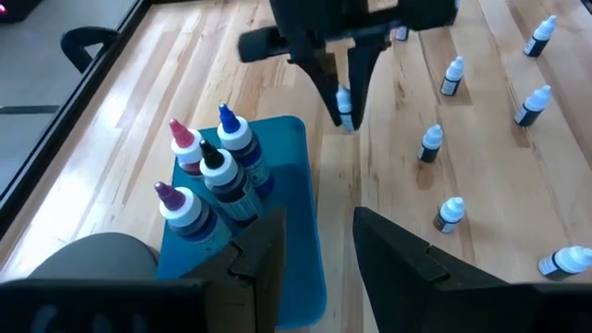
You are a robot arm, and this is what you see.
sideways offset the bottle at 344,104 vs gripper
3.3 cm right
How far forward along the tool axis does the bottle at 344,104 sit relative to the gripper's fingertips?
19.1 cm
